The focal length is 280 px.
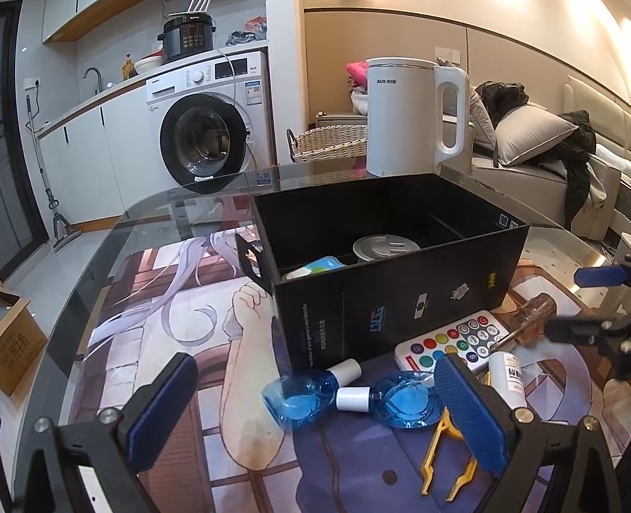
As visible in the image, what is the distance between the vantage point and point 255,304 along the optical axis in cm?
21.7

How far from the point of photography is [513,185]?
0.989 metres

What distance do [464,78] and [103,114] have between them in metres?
1.757

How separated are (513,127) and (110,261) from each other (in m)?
1.543

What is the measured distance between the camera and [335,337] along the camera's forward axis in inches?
5.80

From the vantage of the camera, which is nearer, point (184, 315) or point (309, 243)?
point (184, 315)

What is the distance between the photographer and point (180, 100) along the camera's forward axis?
3.337 ft

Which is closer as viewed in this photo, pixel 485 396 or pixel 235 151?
pixel 485 396

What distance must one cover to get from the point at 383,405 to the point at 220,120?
49.90 inches

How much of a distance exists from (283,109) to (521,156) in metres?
1.109

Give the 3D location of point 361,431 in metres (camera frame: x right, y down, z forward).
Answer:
(0.024, 0.091, 0.125)

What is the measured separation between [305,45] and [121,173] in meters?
1.335

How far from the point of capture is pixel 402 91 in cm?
39.3

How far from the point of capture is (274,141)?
1229mm

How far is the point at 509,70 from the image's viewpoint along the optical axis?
1.271 metres

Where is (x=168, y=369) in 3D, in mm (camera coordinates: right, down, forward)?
(-54, 41, 88)

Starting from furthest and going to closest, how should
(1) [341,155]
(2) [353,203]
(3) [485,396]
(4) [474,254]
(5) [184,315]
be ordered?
1. (1) [341,155]
2. (2) [353,203]
3. (5) [184,315]
4. (4) [474,254]
5. (3) [485,396]

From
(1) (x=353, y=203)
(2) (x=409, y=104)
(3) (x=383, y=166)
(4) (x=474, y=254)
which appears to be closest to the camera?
(4) (x=474, y=254)

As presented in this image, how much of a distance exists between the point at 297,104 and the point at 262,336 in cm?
119.5

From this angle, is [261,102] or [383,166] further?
[261,102]

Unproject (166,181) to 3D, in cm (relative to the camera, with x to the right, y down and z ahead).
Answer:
(-80.8, -41.7, 134.8)

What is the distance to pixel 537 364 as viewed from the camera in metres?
0.141

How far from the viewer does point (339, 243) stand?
10.01 inches
